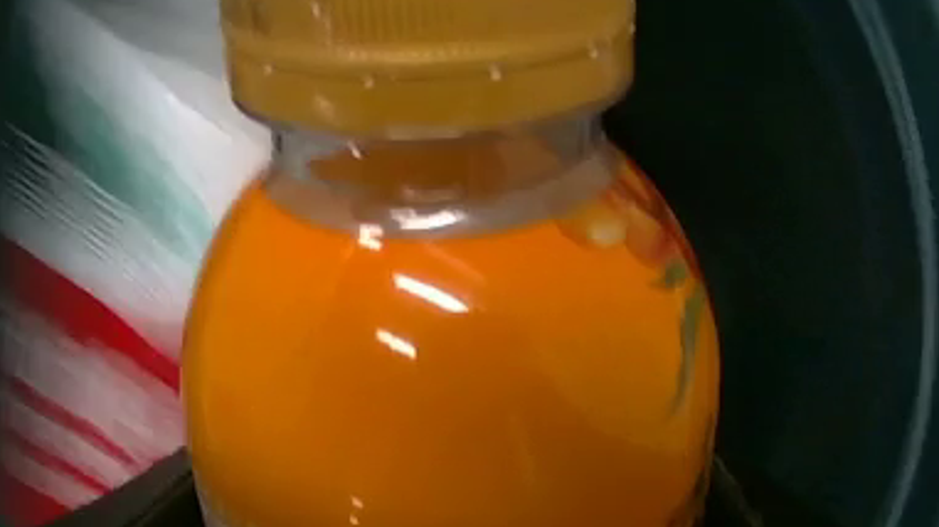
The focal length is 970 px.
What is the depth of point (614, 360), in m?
0.097
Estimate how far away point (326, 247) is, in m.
0.095
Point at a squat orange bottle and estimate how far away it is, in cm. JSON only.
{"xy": [454, 368], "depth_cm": 9.2}
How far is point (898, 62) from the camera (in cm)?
14.0
